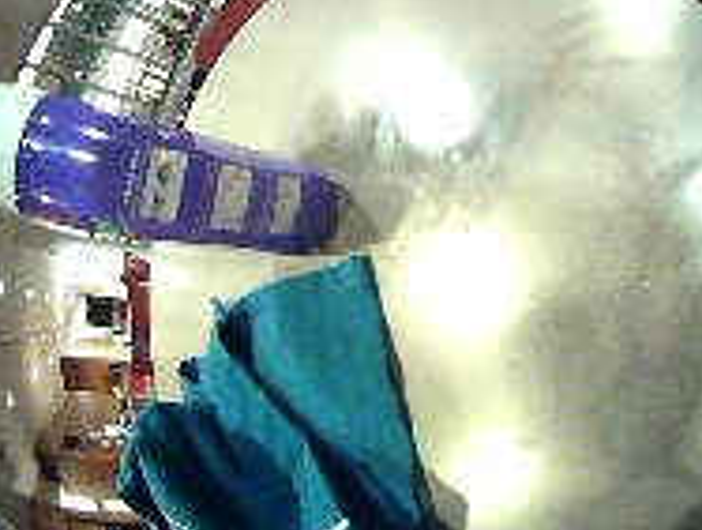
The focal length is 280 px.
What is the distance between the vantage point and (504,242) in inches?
3.52

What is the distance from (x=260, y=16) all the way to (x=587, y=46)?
16.70 inches

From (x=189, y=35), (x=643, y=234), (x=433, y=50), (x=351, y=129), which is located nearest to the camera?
(x=643, y=234)

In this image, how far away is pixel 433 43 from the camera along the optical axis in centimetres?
10.5

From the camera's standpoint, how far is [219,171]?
0.092m

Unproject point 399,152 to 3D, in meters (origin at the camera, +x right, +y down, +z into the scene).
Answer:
(0.022, -0.051, 0.121)

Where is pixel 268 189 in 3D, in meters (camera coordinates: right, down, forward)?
(-0.033, -0.028, 0.107)

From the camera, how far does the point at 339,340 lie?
14.0 centimetres

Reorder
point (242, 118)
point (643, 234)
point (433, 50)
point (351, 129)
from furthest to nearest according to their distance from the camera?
point (242, 118) → point (351, 129) → point (433, 50) → point (643, 234)

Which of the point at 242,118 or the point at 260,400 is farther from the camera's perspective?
the point at 242,118

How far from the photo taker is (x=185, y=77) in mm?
3162

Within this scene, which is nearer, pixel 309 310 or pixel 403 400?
pixel 403 400

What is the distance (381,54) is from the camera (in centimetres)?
13.0

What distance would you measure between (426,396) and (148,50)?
5057 millimetres

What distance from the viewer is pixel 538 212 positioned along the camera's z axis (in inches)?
3.15

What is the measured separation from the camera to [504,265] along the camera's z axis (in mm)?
90

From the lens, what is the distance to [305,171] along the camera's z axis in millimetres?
128

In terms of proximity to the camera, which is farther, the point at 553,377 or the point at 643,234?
the point at 553,377

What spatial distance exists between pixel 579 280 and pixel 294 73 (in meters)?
0.239

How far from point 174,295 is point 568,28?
543 mm

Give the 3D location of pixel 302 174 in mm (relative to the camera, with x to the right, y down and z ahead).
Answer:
(-23, -40, 122)

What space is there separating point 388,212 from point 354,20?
0.474ft

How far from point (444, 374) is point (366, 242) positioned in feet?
0.223
